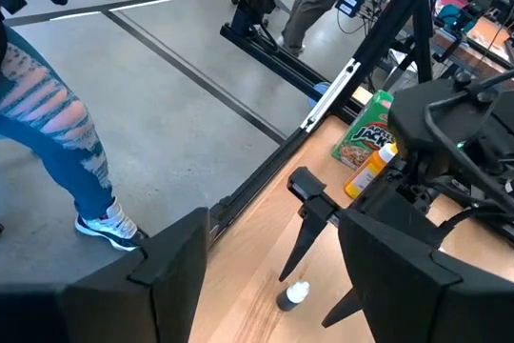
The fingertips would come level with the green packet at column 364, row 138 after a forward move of 14.6 inches.
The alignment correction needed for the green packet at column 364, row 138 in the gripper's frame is 6.6 inches to the right and 2.6 inches down.
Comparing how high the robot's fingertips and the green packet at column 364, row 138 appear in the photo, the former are lower.
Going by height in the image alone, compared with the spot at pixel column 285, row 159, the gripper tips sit lower.
